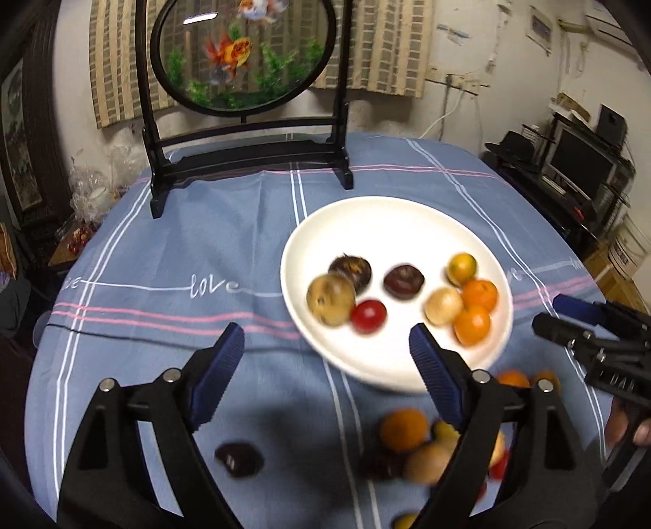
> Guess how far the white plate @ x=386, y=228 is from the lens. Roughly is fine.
13 in.
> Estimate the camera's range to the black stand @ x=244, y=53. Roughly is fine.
11 in.
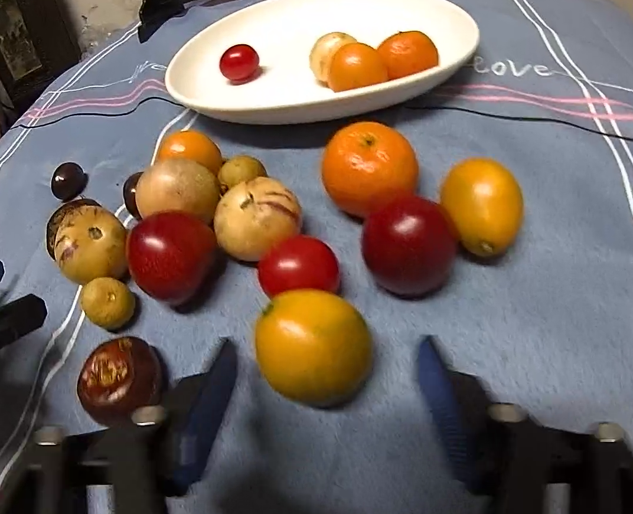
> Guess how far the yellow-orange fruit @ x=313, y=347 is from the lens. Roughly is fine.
4 in.
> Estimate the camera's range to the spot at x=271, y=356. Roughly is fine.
4 in.
